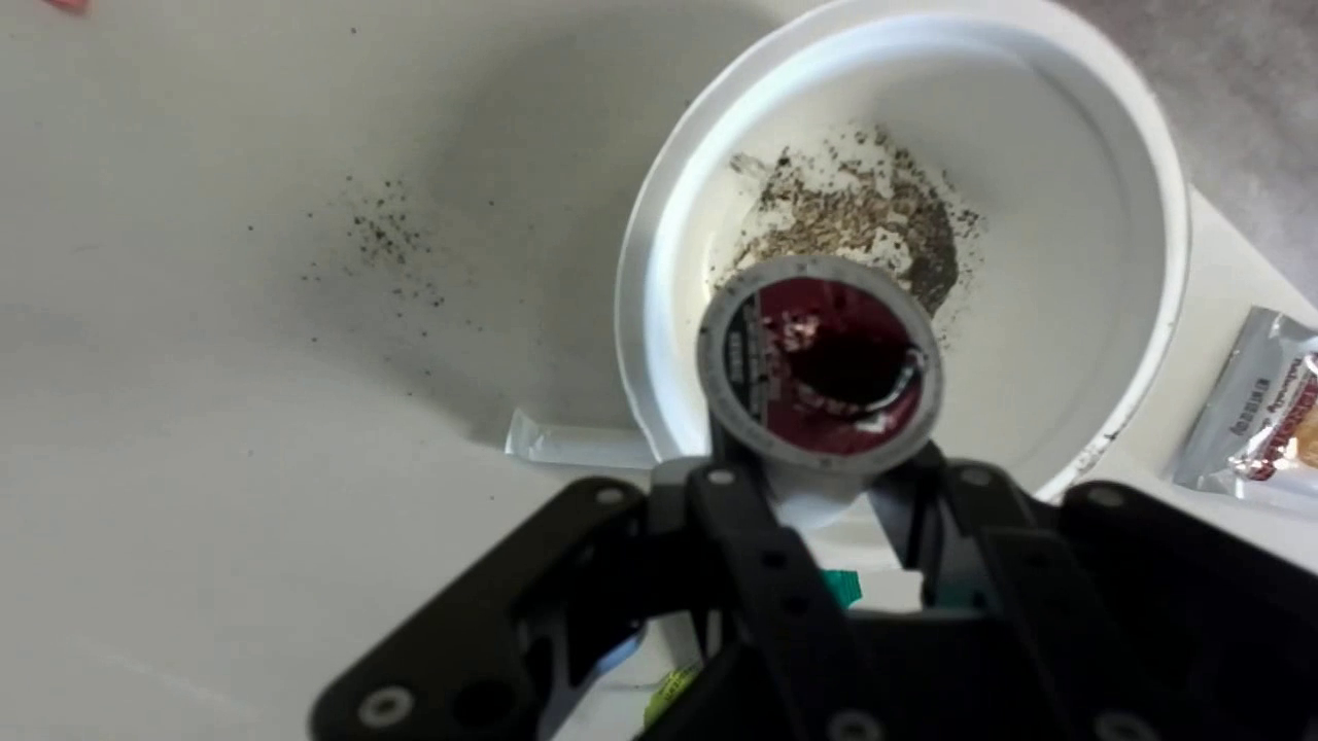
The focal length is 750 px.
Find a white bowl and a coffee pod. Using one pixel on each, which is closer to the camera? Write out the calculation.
White bowl: pixel (1050, 258), depth ≈ 23.0 cm
Coffee pod: pixel (820, 422), depth ≈ 14.1 cm
Comparison: 14.1 < 23.0
Closer to the camera: coffee pod
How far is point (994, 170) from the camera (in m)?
0.228
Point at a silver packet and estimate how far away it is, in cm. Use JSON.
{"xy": [1261, 412], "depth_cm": 27.4}
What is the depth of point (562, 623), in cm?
10.1
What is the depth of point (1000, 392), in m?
0.241
